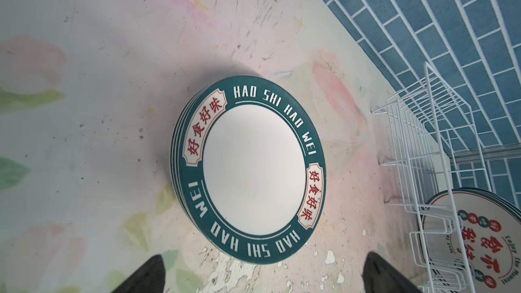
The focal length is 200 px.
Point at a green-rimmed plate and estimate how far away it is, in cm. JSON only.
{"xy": [249, 175], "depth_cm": 23.1}
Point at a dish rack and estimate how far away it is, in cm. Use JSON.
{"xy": [420, 107], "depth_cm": 65.3}
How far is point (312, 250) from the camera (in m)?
0.280
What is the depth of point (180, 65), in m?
0.224
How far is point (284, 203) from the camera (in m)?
0.239
